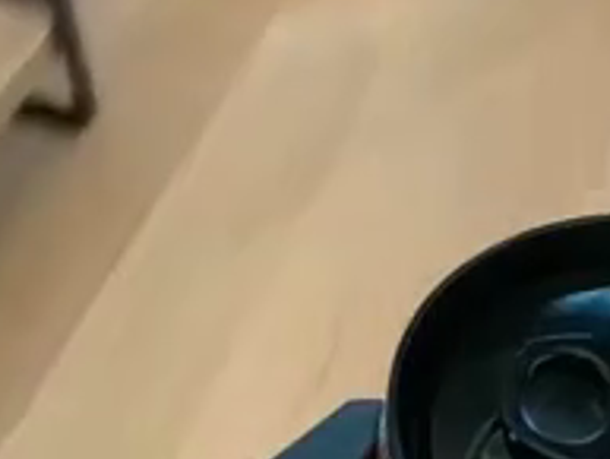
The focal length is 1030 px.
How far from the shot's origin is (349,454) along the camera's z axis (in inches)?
3.57

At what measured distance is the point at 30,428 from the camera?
30.3cm

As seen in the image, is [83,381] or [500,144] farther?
[500,144]

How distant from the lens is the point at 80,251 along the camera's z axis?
1.126 ft

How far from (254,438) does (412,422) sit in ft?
0.703

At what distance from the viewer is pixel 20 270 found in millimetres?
340

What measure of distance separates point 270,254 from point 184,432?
6.7 cm

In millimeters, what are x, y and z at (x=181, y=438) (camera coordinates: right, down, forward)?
(-33, 59, 299)

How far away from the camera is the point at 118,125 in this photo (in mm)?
379

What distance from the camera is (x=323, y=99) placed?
1.264 feet

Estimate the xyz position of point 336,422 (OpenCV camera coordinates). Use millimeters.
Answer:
(3, 19, 99)

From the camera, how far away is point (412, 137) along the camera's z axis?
372 mm

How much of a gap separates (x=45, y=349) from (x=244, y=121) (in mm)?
108

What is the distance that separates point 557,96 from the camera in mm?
384

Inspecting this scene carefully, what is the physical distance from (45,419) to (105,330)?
3.2 cm

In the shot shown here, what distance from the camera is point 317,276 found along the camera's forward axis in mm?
333

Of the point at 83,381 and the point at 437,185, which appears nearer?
the point at 83,381

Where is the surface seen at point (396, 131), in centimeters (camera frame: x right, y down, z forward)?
(3.4, -3.5, 37.3)

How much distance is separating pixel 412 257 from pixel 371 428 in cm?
24.1

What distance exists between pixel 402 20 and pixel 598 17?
8.1 centimetres
